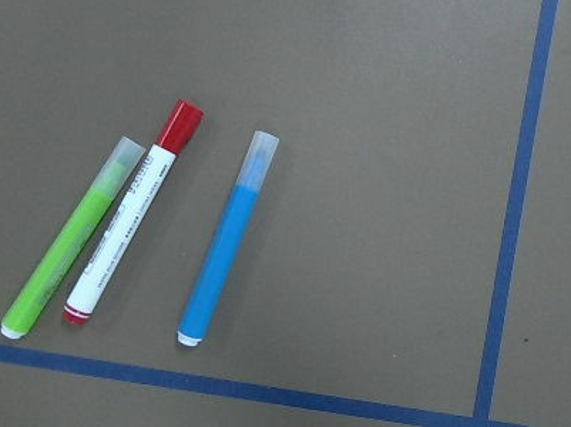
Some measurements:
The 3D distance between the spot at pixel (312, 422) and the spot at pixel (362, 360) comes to 1.9 inches.
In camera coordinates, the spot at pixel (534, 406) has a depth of 16.0 inches.
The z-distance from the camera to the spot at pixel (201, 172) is 16.0 inches.
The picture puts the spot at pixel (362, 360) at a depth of 16.0 inches.
